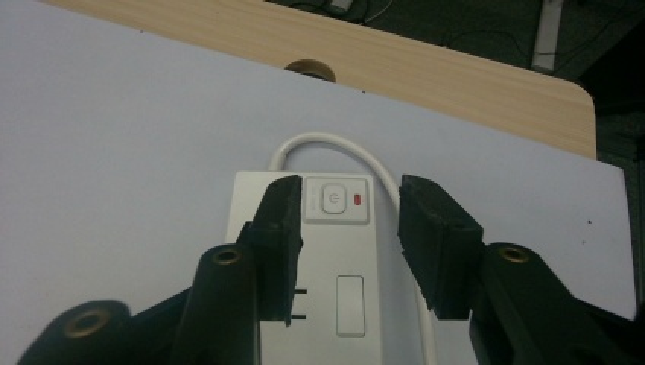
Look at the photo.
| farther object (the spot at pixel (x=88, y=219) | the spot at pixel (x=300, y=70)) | the spot at pixel (x=300, y=70) |
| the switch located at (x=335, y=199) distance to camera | 191 millimetres |
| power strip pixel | (x=335, y=304) |
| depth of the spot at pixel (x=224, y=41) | 312 millimetres |
